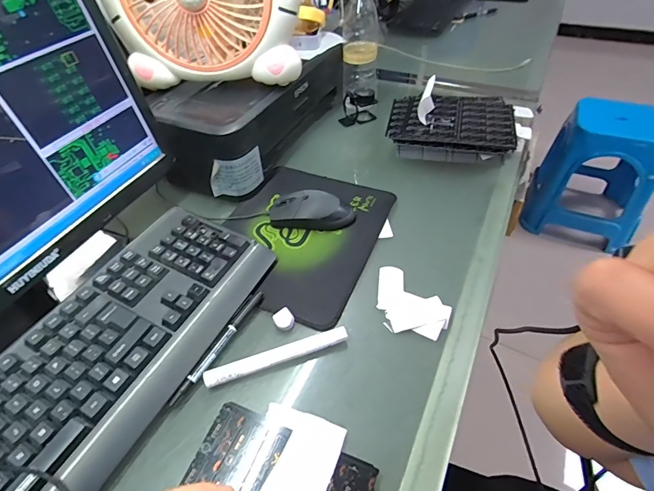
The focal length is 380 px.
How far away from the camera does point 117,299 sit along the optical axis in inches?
15.65

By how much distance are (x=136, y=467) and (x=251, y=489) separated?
0.103 m

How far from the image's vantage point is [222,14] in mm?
475

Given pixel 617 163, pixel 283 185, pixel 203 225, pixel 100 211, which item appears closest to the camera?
pixel 100 211

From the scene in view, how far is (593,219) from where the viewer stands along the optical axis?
1.507m

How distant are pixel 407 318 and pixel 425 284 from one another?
0.167 ft

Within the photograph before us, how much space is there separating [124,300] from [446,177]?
1.513ft

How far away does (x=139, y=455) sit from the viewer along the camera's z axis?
33.3 cm

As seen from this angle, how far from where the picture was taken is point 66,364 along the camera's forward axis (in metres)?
0.350

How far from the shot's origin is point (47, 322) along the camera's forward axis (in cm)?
37.5

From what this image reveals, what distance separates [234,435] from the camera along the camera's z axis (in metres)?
0.336

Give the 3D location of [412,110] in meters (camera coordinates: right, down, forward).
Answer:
(0.147, -0.234, 0.650)

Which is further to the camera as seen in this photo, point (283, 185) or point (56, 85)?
point (283, 185)

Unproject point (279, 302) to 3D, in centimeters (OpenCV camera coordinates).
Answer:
(-5.5, 6.4, 43.3)

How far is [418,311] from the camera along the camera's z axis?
0.418 meters

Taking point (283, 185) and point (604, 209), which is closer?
point (283, 185)

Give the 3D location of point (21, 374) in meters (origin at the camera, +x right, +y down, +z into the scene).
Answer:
(-0.277, 0.116, 0.342)

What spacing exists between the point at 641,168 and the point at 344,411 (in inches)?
66.21

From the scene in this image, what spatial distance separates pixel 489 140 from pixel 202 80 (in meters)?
0.444

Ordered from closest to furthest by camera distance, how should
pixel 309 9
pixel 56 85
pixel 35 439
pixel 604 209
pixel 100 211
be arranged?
pixel 35 439
pixel 56 85
pixel 100 211
pixel 309 9
pixel 604 209

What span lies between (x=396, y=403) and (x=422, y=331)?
8.0 cm

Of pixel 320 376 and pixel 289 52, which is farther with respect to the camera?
pixel 289 52

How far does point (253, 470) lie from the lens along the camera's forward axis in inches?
12.57
